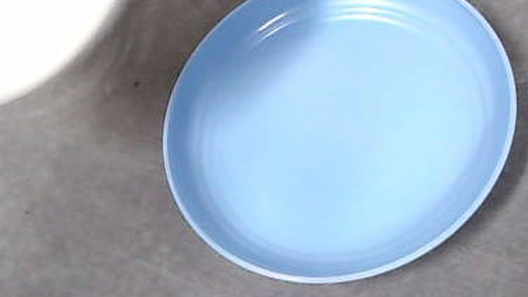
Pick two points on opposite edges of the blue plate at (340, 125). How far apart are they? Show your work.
Physical size ≈ 19.6 cm
Edges: (178, 205), (500, 44)
Size in the image = √((500 − 178)² + (205 − 44)²) = 360 px
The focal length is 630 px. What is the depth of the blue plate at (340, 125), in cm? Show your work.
Distance = focal length × physical size ÷ size in the image = 630 × 19.6 ÷ 360 = 34.3 cm
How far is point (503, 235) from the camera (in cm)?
32.7
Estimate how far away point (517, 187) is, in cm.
33.5
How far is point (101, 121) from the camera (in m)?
0.427
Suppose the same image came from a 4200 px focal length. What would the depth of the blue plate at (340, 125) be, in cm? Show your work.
Distance = focal length × physical size ÷ size in the image = 4200 × 19.6 ÷ 360 = 228.7 cm
